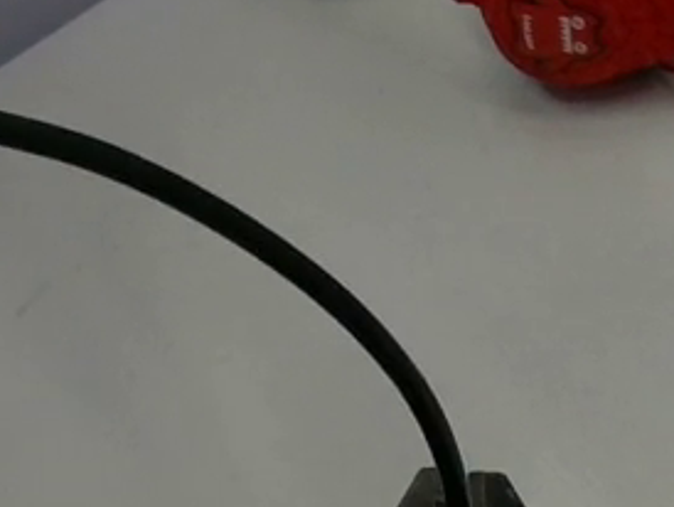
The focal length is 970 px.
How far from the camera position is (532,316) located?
357mm

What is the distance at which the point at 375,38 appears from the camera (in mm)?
534

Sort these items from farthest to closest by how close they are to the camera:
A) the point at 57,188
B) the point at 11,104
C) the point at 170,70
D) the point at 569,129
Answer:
1. the point at 11,104
2. the point at 170,70
3. the point at 57,188
4. the point at 569,129

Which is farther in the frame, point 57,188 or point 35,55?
point 35,55

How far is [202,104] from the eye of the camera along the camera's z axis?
55.8 centimetres

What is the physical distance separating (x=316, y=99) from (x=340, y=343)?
17.1cm

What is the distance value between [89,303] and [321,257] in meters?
0.12

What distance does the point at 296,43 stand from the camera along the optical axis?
563 mm

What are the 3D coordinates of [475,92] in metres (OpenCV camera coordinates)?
(0.067, -0.076, 0.466)

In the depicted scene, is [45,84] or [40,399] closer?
[40,399]

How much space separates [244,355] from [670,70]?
0.21 metres

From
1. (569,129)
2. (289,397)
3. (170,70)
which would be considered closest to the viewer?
(289,397)

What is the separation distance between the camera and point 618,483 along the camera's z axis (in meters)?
0.29

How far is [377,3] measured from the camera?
559 millimetres

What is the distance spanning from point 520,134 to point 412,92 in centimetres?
7.6

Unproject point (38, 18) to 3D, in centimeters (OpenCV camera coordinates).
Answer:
(-20.9, -16.5, 73.8)

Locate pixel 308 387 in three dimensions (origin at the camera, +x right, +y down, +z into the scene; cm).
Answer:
(-1.0, 5.3, 37.9)

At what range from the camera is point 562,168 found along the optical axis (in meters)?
0.41

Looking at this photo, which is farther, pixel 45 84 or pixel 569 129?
pixel 45 84

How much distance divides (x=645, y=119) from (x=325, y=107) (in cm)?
17.1

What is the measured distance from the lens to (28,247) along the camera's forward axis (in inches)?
20.84

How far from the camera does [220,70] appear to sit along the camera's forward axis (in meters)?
0.58

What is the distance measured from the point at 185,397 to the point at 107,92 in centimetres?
26.9
